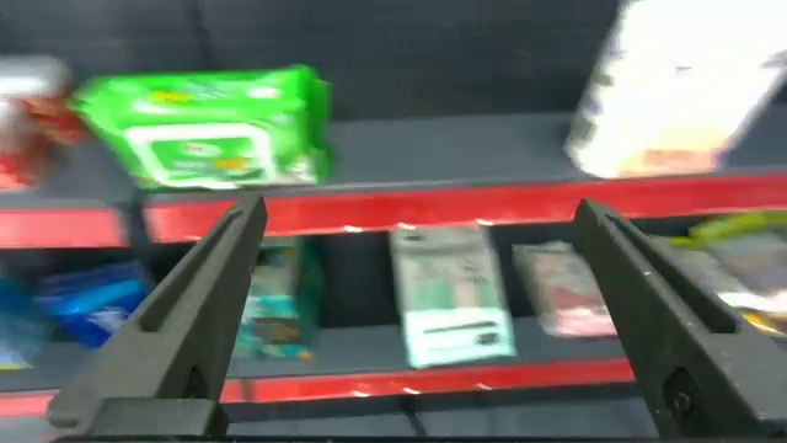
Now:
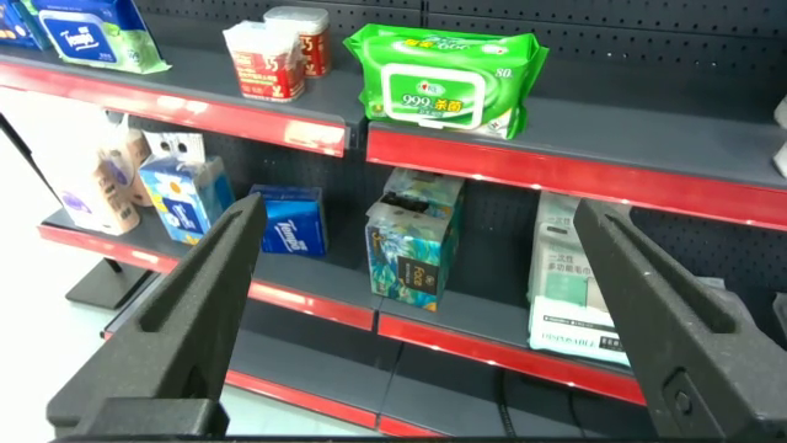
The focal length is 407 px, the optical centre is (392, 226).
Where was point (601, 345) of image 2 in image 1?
[478, 342]
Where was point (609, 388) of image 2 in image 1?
[495, 381]
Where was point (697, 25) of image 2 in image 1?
[487, 17]
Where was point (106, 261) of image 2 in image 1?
out of view
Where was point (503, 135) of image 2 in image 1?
[312, 180]
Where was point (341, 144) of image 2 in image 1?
[110, 231]
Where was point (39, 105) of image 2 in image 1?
out of view
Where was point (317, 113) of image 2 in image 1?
[69, 200]
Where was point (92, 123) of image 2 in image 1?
out of view
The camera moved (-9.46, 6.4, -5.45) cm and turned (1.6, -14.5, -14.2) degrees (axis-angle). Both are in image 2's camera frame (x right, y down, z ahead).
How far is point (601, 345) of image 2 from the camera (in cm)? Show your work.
In image 1: (478, 342)
Lens distortion: small
Corrected for the turn = (478, 342) rotated by (-1.6, 14.5, 14.2) degrees = (557, 397)
Parallax in y = 397 - 345 = 52 px
Pixels from centre = 397 - 226 = 171 px
Depth = (focal length × move down - pixels from centre × move ahead) / parallax = (407 × 6.4 - 171 × (-5.45)) / 52 = (2604.8 - (-931.95)) / 52 = 3536.75 / 52 = 68.0 cm
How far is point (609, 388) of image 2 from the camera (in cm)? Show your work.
In image 1: (495, 381)
Lens distortion: small
Corrected for the turn = (495, 381) rotated by (-1.6, 14.5, 14.2) degrees = (566, 445)
Parallax in y = 445 - 388 = 57 px
Pixels from centre = 445 - 226 = 219 px
Depth = (focal length × move down - pixels from centre × move ahead) / parallax = (407 × 6.4 - 219 × (-5.45)) / 57 = (2604.8 - (-1193.55)) / 57 = 3798.35 / 57 = 66.6 cm
